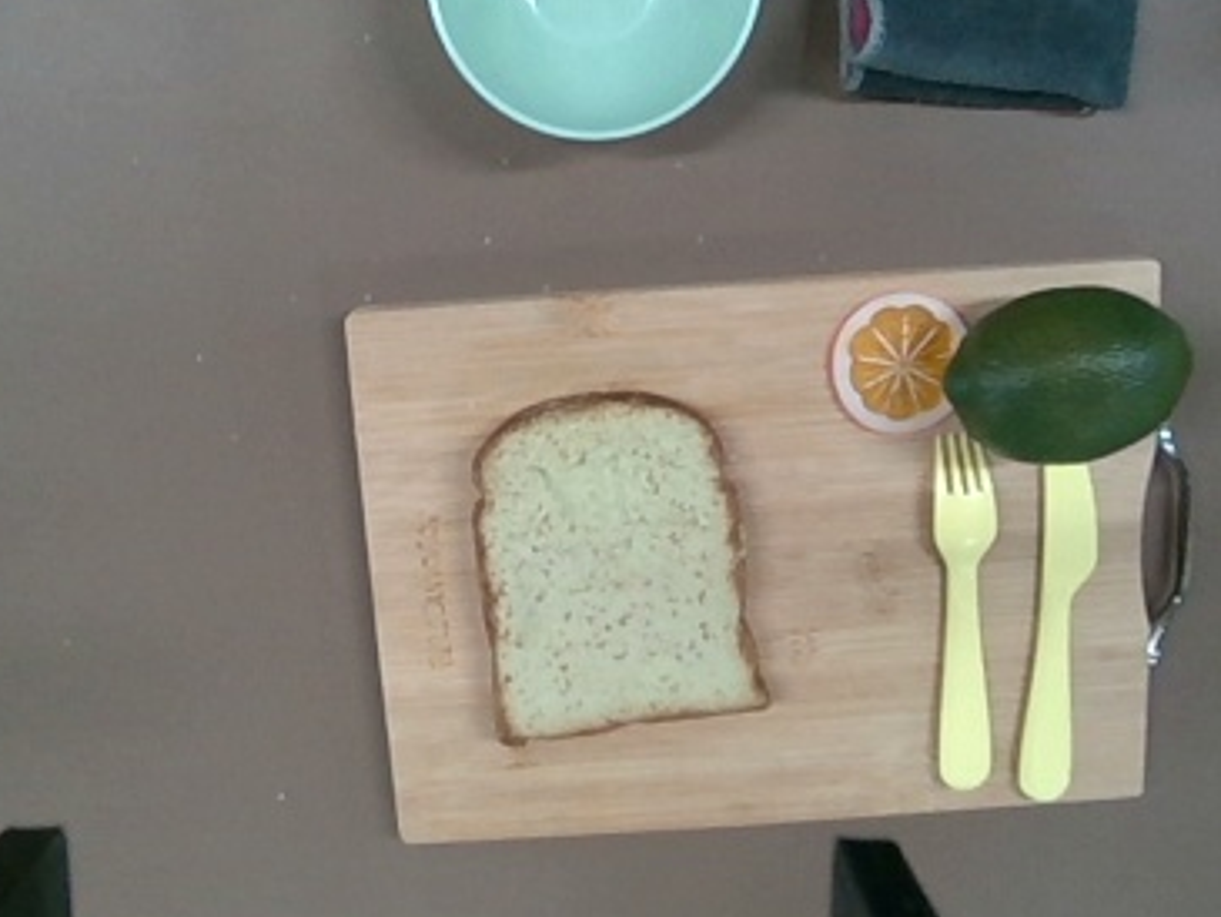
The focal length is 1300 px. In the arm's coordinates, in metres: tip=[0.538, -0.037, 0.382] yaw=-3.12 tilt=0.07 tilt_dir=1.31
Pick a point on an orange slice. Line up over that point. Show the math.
Orange slice: pixel (898, 339)
Where the gripper would land: (528, 378)
Gap right in the picture ≈ 0.148 m
Gap up in the picture ≈ 0.015 m
Picture right, in the arm's axes = (cos(yaw), sin(yaw)) = (cos(-3.12), sin(-3.12)) = (-1.000, -0.022)
Picture up, in the arm's axes = (-sin(yaw), cos(yaw)) = (0.022, -1.000)
Move = gap right × picture right + gap up × picture up = 0.148 × (-1.000, -0.022) + 0.015 × (0.022, -1.000) = (-0.148, -0.018) m
New position = tip + move = (0.538, -0.037) + (-0.148, -0.018) = (0.390, -0.055) m
Length of the move = √((-0.148)² + (-0.018)²) = 0.149 m
Lined up before moving (within 0.02 m)? 0.149 ≥ 0.02, so no
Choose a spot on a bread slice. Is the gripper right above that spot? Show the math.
Bread slice: pixel (610, 510)
Where the gripper would land: (528, 378)
Gap right in the picture ≈ 0.033 m
Gap up in the picture ≈ -0.056 m
Picture right, in the arm's axes = (cos(yaw), sin(yaw)) = (cos(-3.12), sin(-3.12)) = (-1.000, -0.022)
Picture up, in the arm's axes = (-sin(yaw), cos(yaw)) = (0.022, -1.000)
Move = gap right × picture right + gap up × picture up = 0.033 × (-1.000, -0.022) + (-0.056) × (0.022, -1.000) = (-0.034, 0.055) m
New position = tip + move = (0.538, -0.037) + (-0.034, 0.055) = (0.504, 0.018) m
Length of the move = √((-0.034)² + 0.055²) = 0.065 m
Lined up (within 0.02 m)? 0.065 ≥ 0.02, so no
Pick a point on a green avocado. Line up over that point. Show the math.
Green avocado: pixel (1068, 373)
Where the gripper would land: (528, 378)
Gap right in the picture ≈ 0.196 m
Gap up in the picture ≈ 0.010 m
Picture right, in the arm's axes = (cos(yaw), sin(yaw)) = (cos(-3.12), sin(-3.12)) = (-1.000, -0.022)
Picture up, in the arm's axes = (-sin(yaw), cos(yaw)) = (0.022, -1.000)
Move = gap right × picture right + gap up × picture up = 0.196 × (-1.000, -0.022) + 0.010 × (0.022, -1.000) = (-0.196, -0.014) m
New position = tip + move = (0.538, -0.037) + (-0.196, -0.014) = (0.342, -0.051) m
Length of the move = √((-0.196)² + (-0.014)²) = 0.196 m
Lined up before moving (within 0.02 m)? 0.196 ≥ 0.02, so no
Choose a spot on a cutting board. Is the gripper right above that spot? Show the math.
Cutting board: pixel (831, 493)
Where the gripper would land: (528, 378)
Gap right in the picture ≈ 0.125 m
Gap up in the picture ≈ -0.050 m
Picture right, in the arm's axes = (cos(yaw), sin(yaw)) = (cos(-3.12), sin(-3.12)) = (-1.000, -0.022)
Picture up, in the arm's axes = (-sin(yaw), cos(yaw)) = (0.022, -1.000)
Move = gap right × picture right + gap up × picture up = 0.125 × (-1.000, -0.022) + (-0.050) × (0.022, -1.000) = (-0.126, 0.047) m
New position = tip + move = (0.538, -0.037) + (-0.126, 0.047) = (0.412, 0.010) m
Length of the move = √((-0.126)² + 0.047²) = 0.134 m
Lined up (within 0.02 m)? 0.134 ≥ 0.02, so no
